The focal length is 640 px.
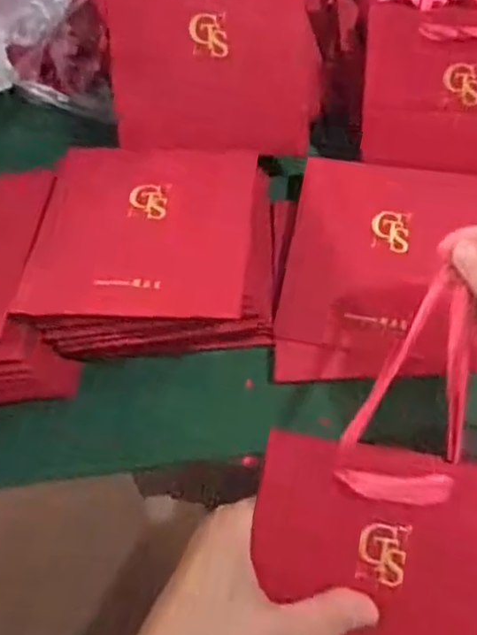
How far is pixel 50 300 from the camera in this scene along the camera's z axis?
1.355 ft

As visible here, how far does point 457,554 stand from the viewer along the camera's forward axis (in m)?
0.346

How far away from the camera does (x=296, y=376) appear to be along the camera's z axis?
439 mm

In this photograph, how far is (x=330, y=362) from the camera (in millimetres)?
435

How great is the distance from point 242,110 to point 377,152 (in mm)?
106

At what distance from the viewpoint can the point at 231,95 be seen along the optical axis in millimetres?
446

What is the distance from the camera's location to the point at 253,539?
0.344m

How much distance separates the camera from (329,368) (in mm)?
434

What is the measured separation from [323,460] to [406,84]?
0.876 feet

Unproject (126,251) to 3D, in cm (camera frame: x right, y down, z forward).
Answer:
(-7.4, -4.6, 43.3)

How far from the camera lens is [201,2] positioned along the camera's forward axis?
42.0 cm

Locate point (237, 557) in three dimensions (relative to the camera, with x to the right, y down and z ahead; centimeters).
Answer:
(0.1, 11.7, 34.4)

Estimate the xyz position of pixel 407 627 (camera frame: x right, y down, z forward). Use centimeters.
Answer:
(8.8, 15.6, 35.0)

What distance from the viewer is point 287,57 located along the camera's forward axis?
1.444 ft

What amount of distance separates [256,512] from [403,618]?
0.308ft

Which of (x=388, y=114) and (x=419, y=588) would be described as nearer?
(x=419, y=588)

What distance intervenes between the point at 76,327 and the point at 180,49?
20.4cm

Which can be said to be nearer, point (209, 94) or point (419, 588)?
point (419, 588)

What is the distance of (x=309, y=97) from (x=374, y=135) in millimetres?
57

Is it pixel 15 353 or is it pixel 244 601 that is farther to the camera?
pixel 15 353

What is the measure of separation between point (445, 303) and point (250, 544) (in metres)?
0.161
